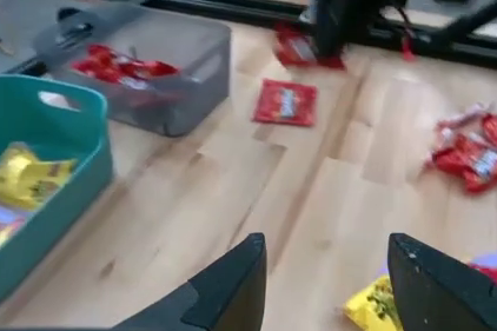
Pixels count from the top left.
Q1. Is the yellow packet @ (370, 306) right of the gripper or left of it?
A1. right

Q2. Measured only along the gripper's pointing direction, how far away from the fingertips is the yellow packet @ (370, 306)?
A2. about 12.4 cm

